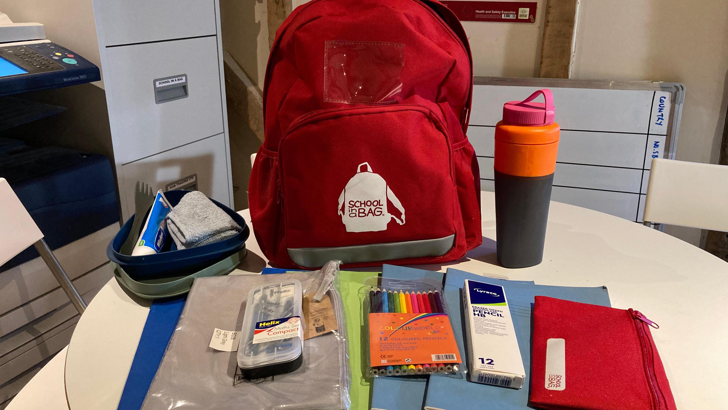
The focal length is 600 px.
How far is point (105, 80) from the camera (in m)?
1.031
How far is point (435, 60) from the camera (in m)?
0.729
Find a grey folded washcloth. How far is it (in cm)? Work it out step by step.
Pixel: (199, 222)
Opposite edges: (167, 218), (242, 228)
Size in pixels = sqrt((242 - 167)^2 + (228 - 218)^2) = 76 px
True size: about 9.5 cm
Depth = focal length * true size / size in pixels = 600 * 9.5 / 76 = 75.0 cm
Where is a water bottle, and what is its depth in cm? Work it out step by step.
Pixel: (524, 178)
Opposite edges: (517, 267), (533, 93)
Size in pixels = sqrt((533 - 517)^2 + (267 - 93)^2) = 175 px
True size: about 21.0 cm
Depth = focal length * true size / size in pixels = 600 * 21.0 / 175 = 72.0 cm
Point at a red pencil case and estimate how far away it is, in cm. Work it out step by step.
Pixel: (595, 359)
Opposite edges: (533, 335), (669, 386)
Size in pixels = sqrt((669 - 533)^2 + (386 - 335)^2) = 145 px
True size: about 13.9 cm
Depth = focal length * true size / size in pixels = 600 * 13.9 / 145 = 57.5 cm
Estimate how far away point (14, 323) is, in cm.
99.2
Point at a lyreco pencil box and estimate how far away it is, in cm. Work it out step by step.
Pixel: (492, 336)
Opposite edges: (477, 282), (504, 386)
Size in pixels = sqrt((504 - 477)^2 + (386 - 282)^2) = 107 px
True size: about 10.7 cm
Depth = focal length * true size / size in pixels = 600 * 10.7 / 107 = 60.0 cm
